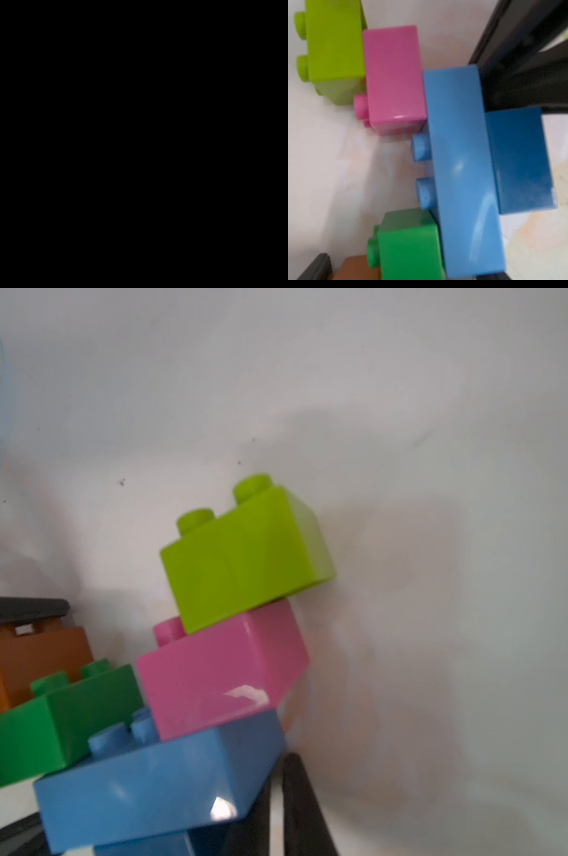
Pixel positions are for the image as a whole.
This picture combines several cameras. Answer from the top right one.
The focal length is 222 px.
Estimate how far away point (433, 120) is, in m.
0.077
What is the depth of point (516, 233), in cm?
10.6
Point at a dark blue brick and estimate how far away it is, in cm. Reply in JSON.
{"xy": [521, 161], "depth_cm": 7.5}
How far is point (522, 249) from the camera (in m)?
0.105
